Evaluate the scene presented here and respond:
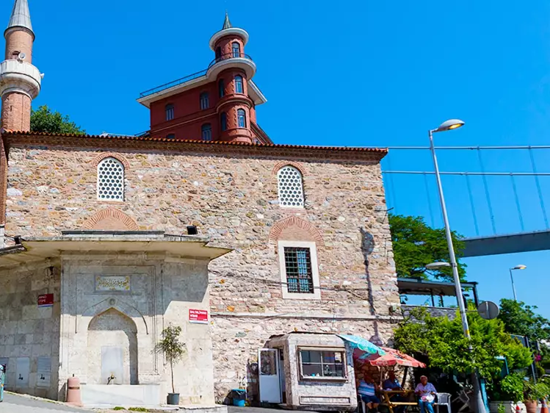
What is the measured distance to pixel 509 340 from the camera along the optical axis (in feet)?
59.4

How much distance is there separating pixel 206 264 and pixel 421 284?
39.2ft

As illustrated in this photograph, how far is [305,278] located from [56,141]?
858 centimetres

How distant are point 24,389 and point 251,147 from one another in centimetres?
971

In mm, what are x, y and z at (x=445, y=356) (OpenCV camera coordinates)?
(4655, 4103, 15720)

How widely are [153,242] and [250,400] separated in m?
5.58

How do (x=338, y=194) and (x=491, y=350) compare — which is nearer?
(x=491, y=350)

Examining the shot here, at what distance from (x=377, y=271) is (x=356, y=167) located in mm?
3643

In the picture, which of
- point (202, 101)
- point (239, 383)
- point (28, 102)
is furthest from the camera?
point (202, 101)

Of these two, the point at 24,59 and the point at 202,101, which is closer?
the point at 24,59

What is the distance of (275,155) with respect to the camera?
1913 cm

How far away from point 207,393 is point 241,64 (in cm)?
2419

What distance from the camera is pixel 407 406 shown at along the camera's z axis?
16.0 meters

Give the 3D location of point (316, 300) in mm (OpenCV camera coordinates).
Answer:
(1259, 2865, 17657)

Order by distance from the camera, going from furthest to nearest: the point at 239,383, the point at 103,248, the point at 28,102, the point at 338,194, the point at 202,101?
the point at 202,101 → the point at 28,102 → the point at 338,194 → the point at 239,383 → the point at 103,248

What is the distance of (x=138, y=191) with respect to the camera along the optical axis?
57.1 ft

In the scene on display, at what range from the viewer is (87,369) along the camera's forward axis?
12.8m

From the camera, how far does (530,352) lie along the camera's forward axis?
1777cm

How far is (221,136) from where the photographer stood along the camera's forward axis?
113ft

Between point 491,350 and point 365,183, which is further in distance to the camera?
point 365,183

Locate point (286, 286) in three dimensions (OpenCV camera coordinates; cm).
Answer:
(34, 242, 1758)

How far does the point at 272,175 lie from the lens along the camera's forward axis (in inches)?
741

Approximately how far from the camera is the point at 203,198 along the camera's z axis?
706 inches
